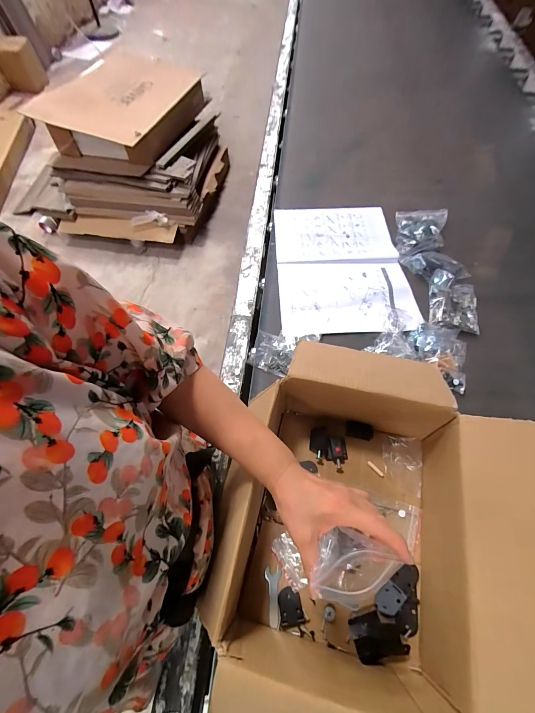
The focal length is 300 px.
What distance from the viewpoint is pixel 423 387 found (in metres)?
0.419

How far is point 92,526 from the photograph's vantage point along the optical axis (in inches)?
7.03

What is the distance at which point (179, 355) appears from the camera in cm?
31.8

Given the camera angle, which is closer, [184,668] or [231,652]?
[231,652]

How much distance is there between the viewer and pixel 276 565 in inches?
15.50

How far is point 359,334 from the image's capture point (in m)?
0.619

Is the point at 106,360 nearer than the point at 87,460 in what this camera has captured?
No

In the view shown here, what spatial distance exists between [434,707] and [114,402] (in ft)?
1.377

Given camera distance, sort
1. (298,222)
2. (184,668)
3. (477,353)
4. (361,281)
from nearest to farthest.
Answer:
(184,668) < (477,353) < (361,281) < (298,222)

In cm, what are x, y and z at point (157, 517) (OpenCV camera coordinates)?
(-8.9, 13.3, 23.5)

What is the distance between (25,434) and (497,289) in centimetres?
90.0

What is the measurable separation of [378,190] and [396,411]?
963 millimetres

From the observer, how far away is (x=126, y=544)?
0.647 feet

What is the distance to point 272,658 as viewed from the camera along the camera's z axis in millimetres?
282

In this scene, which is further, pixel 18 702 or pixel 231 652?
pixel 231 652

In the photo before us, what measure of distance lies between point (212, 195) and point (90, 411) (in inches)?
99.01

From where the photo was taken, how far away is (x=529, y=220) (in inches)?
32.40

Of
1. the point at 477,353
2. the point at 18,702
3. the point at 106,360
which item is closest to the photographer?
the point at 18,702

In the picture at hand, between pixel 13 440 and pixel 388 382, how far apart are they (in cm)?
40.2

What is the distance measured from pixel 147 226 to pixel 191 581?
7.431 ft

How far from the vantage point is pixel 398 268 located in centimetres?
71.7

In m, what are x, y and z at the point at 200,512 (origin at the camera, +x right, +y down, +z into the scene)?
(-0.076, 0.180, 0.329)

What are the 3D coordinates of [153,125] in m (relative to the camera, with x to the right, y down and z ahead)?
(-0.779, -1.579, 2.217)
